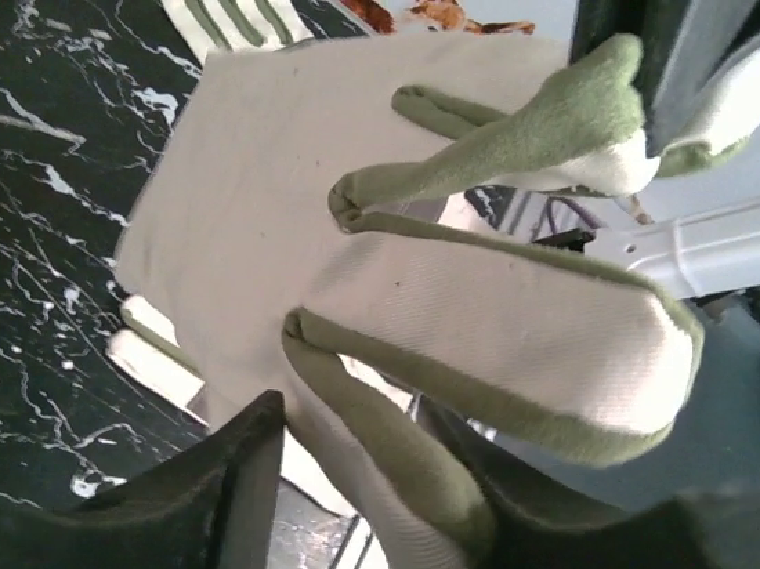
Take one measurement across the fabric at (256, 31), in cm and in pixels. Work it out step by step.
Actual size ≈ 14.0 cm
Edges: (178, 31), (308, 31)
Size in the image = 308 − 178 = 130 px
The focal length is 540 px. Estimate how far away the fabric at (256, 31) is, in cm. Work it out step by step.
Distance from the camera = focal length × actual size / size in the image = 540 × 14.0 / 130 = 58.2 cm
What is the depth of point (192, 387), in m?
0.43
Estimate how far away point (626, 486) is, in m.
0.59
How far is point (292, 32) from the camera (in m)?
0.58
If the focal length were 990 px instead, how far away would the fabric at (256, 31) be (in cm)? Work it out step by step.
Distance from the camera = focal length × actual size / size in the image = 990 × 14.0 / 130 = 106.6 cm
